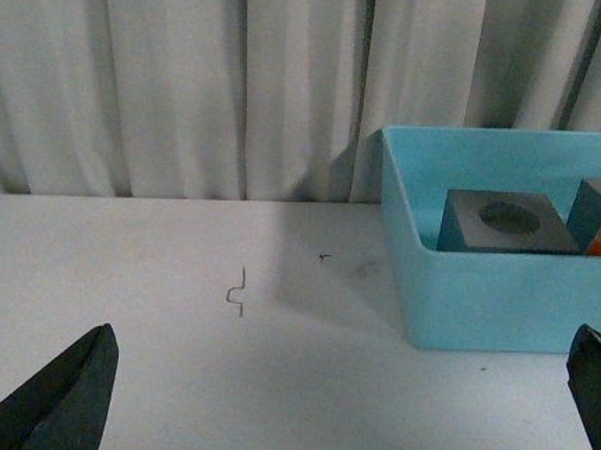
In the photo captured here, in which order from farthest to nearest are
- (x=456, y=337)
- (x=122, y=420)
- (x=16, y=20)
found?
1. (x=16, y=20)
2. (x=456, y=337)
3. (x=122, y=420)

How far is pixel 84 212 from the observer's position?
0.629 m

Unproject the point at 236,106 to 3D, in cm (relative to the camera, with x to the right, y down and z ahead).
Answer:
(-6.8, -12.6, 59.0)

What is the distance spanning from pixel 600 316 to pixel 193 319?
13.11 inches

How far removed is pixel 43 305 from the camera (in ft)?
1.639

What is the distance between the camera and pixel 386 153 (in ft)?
1.854

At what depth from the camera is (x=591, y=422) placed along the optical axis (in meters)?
0.096

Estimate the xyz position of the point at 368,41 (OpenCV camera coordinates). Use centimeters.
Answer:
(6.7, -18.1, 54.5)

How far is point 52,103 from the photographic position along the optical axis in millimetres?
576

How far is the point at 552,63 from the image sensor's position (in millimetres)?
566

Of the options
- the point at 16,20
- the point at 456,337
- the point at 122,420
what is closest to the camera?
the point at 122,420

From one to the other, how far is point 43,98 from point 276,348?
1.182 feet

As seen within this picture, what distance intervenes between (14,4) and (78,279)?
26.9cm

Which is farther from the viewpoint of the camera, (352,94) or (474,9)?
(352,94)

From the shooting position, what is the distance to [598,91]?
0.582m

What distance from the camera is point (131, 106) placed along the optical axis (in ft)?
1.900

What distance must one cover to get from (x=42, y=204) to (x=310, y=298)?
0.346 meters

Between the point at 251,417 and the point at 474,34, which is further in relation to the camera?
the point at 474,34

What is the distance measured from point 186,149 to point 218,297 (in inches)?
7.39

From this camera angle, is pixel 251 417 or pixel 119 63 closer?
pixel 251 417

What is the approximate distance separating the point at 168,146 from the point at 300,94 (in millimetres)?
160

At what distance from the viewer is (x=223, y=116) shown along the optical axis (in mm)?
595

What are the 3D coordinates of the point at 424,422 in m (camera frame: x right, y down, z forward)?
(0.090, 0.143, 0.408)
